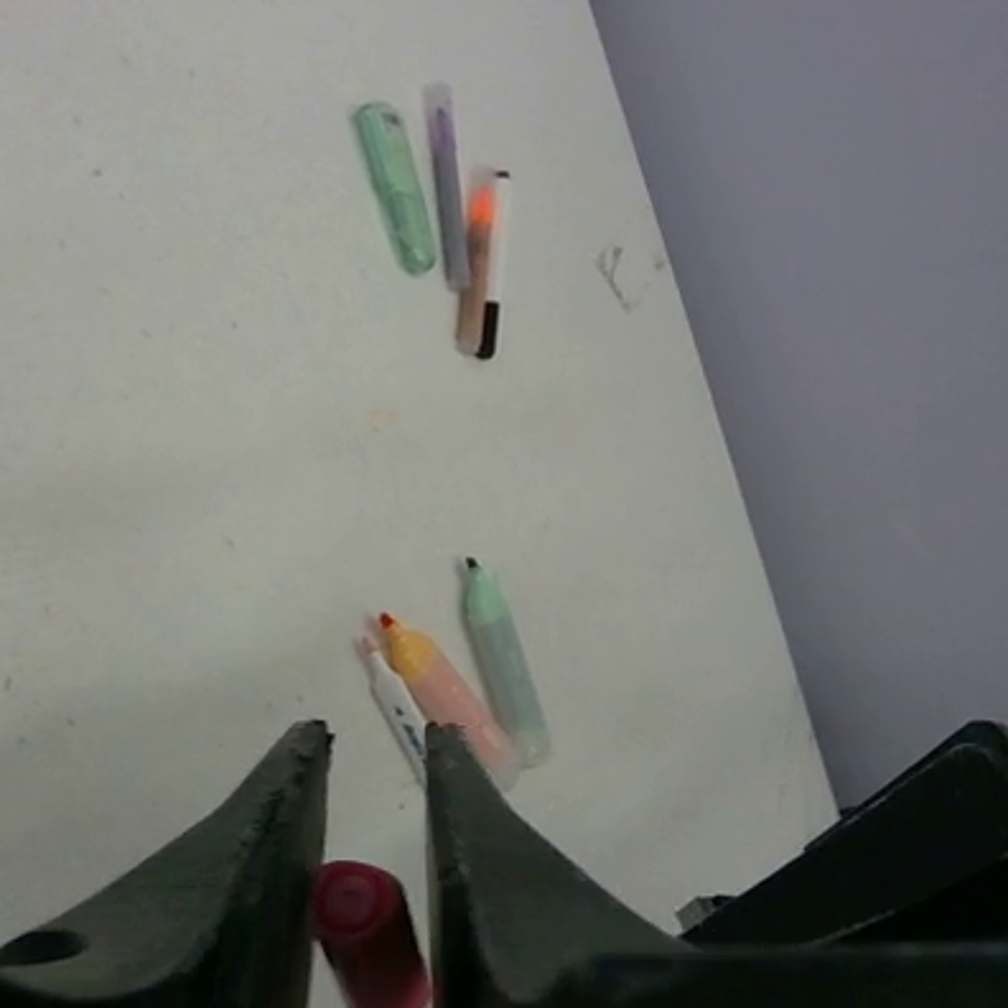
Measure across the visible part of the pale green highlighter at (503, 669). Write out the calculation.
Actual size: about 10.4 cm
Opposite edges: (467, 557), (533, 763)
Size in the image = sqrt((533 - 467)^2 + (763 - 557)^2) = 216 px
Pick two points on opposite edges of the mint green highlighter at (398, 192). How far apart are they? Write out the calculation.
Actual size: about 8.6 cm
Opposite edges: (371, 103), (424, 274)
Size in the image = sqrt((424 - 371)^2 + (274 - 103)^2) = 179 px
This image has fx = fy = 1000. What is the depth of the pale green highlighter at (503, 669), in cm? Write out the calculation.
Depth = focal length * actual size / size in the image = 1000 * 10.4 / 216 = 48.1 cm
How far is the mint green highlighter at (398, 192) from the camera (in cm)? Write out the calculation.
Depth = focal length * actual size / size in the image = 1000 * 8.6 / 179 = 48.0 cm
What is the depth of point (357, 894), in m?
0.132
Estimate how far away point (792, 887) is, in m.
0.185
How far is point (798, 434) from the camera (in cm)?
74.1
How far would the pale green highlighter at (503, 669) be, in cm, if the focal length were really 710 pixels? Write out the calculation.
Depth = focal length * actual size / size in the image = 710 * 10.4 / 216 = 34.2 cm
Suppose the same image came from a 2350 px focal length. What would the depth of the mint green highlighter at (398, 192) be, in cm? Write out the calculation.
Depth = focal length * actual size / size in the image = 2350 * 8.6 / 179 = 112.9 cm
